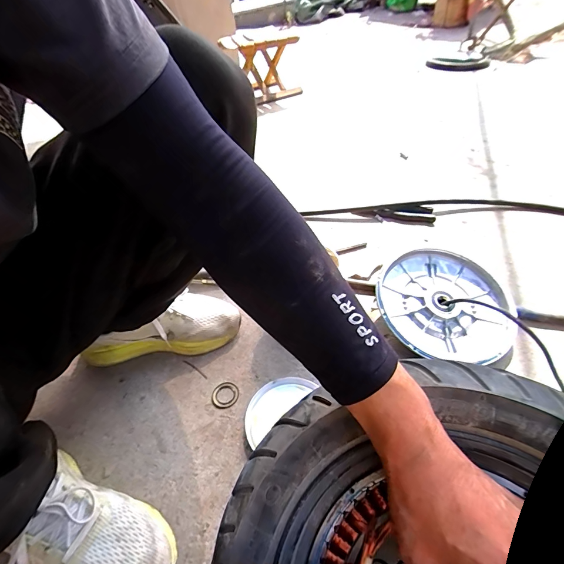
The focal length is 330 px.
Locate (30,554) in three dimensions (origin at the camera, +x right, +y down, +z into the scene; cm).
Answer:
(-24.6, 26.8, 32.3)

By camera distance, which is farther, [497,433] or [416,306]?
[416,306]

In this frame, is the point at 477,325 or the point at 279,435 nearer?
the point at 279,435

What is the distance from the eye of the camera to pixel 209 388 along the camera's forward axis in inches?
20.17

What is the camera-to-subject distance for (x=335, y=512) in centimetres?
27.9

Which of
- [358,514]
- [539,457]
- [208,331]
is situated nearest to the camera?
[539,457]

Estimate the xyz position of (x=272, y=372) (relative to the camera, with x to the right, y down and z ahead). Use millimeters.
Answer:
(-15, 143, 520)

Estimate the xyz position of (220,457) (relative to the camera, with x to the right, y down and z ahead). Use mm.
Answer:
(-83, 235, 441)

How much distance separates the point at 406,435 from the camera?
0.214 meters

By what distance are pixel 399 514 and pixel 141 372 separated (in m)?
0.449

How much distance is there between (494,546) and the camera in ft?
0.633

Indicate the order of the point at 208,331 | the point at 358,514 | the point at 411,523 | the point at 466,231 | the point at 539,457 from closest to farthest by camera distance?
the point at 411,523
the point at 539,457
the point at 358,514
the point at 208,331
the point at 466,231

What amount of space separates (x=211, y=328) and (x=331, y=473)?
0.316 meters

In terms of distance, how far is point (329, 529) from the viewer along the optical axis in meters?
0.278

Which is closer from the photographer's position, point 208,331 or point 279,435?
point 279,435

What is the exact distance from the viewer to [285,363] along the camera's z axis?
1.743 feet

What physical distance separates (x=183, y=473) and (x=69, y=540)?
13.3cm

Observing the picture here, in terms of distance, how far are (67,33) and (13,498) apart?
0.266m

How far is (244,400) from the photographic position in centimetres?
49.2

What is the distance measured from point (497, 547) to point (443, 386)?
4.03 inches

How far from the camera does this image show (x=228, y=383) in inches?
20.26

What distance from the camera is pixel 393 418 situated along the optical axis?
21.5 cm

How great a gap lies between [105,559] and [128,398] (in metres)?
0.220
